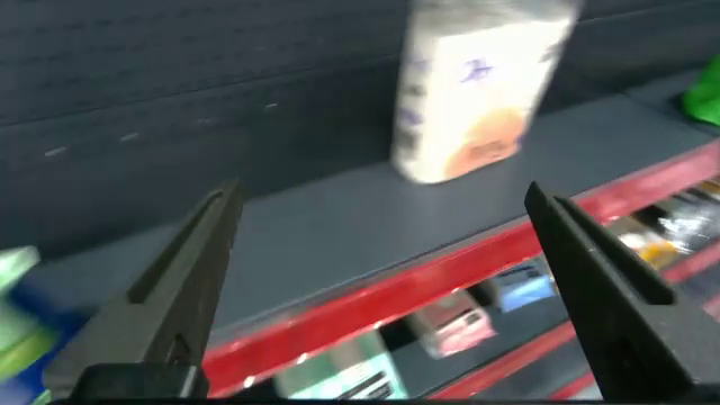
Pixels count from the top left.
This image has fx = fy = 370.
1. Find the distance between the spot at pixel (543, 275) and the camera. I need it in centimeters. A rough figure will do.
Roughly 74 cm.
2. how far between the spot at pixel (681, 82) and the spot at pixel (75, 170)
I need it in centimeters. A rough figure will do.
Roughly 85 cm.
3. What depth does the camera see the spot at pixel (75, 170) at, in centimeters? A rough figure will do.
Roughly 44 cm.
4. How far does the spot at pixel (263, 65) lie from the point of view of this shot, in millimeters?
Roughly 483 mm.
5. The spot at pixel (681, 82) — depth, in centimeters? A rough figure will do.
Roughly 55 cm.
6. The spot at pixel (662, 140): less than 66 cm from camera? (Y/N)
Y.
